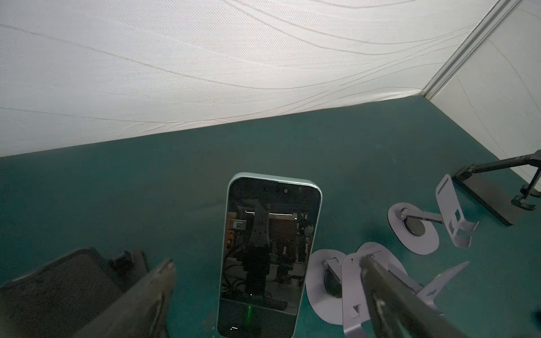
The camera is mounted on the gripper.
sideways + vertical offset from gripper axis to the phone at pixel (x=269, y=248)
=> 0.1 inches to the right / 1.5 inches down
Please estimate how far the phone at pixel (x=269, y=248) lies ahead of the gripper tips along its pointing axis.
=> about 1.8 inches
